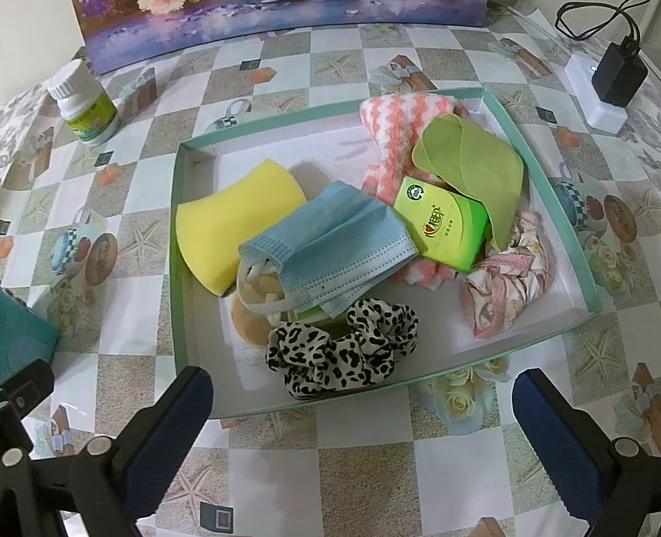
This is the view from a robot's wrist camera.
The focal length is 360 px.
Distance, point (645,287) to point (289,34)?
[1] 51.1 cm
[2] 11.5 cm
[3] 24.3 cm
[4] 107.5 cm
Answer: 1
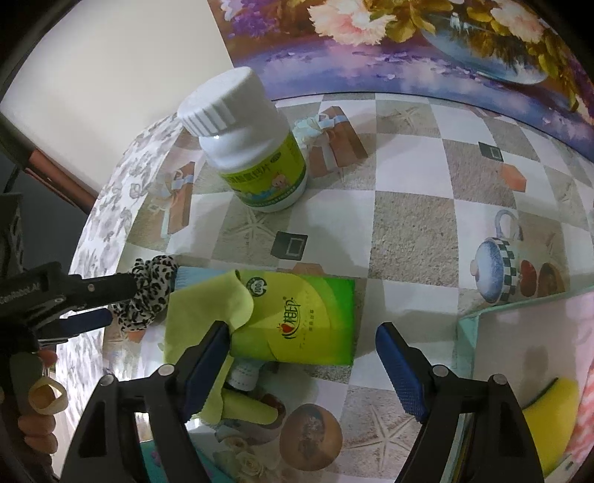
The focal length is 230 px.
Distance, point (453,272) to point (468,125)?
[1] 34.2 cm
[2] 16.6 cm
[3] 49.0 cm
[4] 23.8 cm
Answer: 2
